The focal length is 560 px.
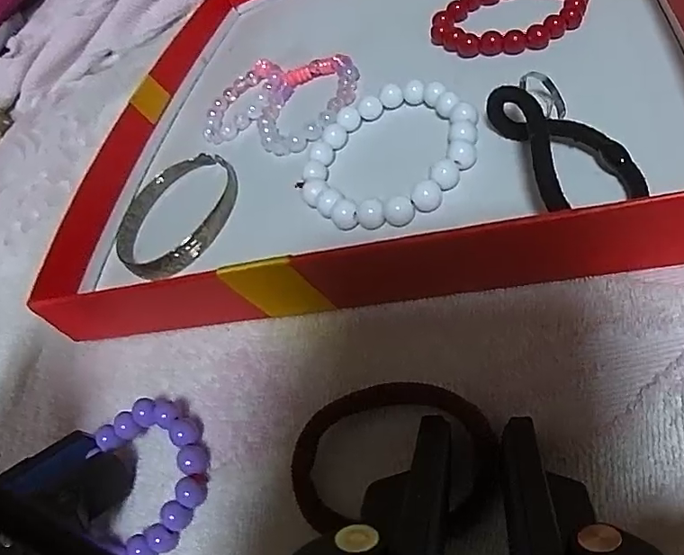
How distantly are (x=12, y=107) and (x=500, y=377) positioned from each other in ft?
2.523

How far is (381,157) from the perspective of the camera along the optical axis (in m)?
0.194

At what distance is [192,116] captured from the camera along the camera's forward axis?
29.3cm

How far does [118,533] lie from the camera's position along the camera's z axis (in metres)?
0.166

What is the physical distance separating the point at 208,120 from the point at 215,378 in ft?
0.473

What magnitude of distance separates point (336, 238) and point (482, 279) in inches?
2.25

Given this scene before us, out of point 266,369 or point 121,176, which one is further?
point 121,176

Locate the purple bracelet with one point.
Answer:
(187, 462)

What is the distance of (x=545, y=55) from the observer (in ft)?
0.626

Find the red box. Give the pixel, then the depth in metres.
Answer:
(460, 273), 0.143 metres

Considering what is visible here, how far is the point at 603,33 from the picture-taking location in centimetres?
18.5

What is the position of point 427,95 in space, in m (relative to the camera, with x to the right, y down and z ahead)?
(0.029, -0.067, 0.196)

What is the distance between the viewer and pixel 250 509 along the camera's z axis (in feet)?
0.483

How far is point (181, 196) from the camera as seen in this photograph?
9.62 inches

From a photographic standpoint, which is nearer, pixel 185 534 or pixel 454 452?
pixel 454 452

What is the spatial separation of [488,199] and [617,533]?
0.375 feet

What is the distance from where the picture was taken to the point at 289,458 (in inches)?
5.91

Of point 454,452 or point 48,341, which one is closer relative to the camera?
point 454,452

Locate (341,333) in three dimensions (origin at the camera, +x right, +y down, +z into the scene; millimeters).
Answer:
(0, 16, 164)
